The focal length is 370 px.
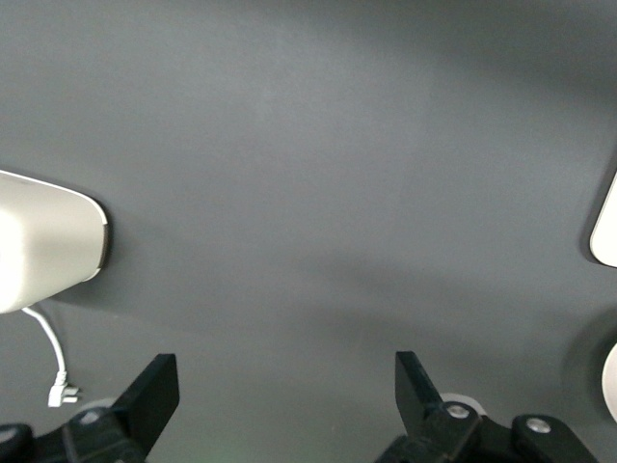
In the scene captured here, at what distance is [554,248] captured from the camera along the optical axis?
1.711ft

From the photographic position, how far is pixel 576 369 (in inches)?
21.83

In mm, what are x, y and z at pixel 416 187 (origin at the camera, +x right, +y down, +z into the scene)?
(146, -66, 516)

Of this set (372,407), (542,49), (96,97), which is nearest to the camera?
(542,49)

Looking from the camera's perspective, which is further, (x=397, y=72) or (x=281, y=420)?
(x=281, y=420)

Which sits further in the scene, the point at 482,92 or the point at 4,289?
the point at 482,92

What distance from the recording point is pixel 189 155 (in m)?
0.526

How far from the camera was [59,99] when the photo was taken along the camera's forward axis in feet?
1.710

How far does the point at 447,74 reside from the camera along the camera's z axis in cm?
48.5

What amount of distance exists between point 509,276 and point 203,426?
0.535 metres

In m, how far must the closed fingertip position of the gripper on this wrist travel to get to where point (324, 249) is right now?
0.381

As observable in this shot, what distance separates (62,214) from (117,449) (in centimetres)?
47.0

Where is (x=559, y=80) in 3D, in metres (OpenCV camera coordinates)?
(0.320, -0.200, 0.478)

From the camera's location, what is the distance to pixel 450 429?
9.8cm

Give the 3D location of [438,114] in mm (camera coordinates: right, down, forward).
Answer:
(169, -161, 495)

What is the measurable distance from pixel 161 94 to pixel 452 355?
1.857 feet

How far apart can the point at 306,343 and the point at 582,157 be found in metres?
0.465

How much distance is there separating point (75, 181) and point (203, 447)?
1.545 feet

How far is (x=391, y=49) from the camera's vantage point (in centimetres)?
48.3

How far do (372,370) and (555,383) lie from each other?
0.277 metres

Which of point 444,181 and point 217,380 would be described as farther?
point 217,380

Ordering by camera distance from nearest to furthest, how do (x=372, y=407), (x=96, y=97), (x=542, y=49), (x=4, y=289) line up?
(x=4, y=289) < (x=542, y=49) < (x=96, y=97) < (x=372, y=407)

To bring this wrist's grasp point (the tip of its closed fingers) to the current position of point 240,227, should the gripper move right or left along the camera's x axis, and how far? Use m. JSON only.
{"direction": "left", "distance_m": 0.092}

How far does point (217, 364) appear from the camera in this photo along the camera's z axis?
0.589 meters

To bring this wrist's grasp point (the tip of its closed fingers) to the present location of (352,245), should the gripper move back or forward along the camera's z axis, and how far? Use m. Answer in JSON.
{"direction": "forward", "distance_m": 0.374}

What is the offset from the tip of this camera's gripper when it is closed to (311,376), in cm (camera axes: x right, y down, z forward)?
(1.1, 15.8, 41.9)

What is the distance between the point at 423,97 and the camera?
0.492 metres
